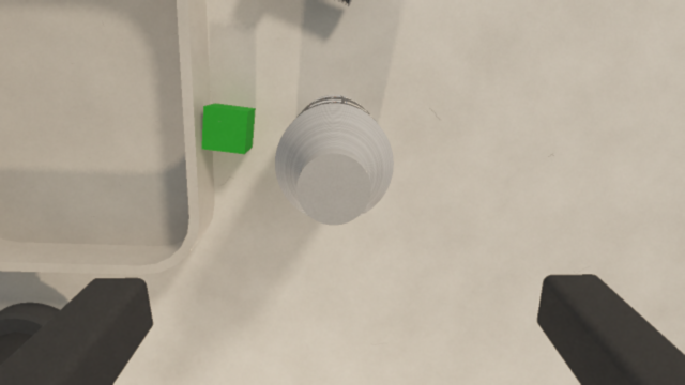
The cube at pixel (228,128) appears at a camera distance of 30 centimeters.
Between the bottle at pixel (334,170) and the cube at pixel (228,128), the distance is 15 centimeters.
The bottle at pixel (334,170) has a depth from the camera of 17 centimeters.
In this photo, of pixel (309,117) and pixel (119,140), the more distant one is pixel (119,140).
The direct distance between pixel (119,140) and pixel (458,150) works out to 26 centimeters.
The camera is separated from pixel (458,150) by 33 centimeters.
